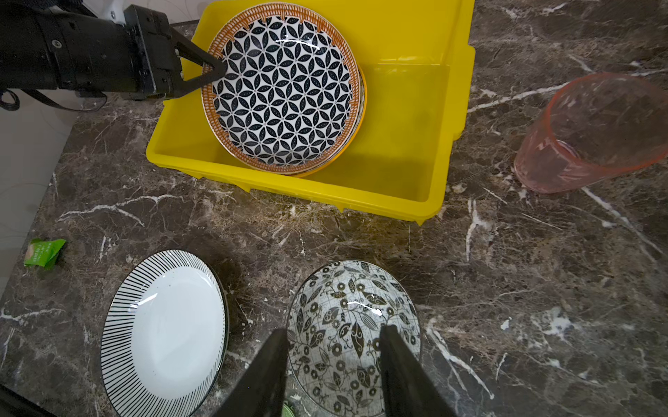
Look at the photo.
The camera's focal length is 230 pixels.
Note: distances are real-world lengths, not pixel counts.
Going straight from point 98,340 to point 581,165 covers 65.1 cm.
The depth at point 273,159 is 32.1 cm.
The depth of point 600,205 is 25.1 cm.
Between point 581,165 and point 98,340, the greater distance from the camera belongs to point 98,340.
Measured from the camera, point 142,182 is 43.3 cm away.
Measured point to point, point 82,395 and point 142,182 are 32.5 cm apart.
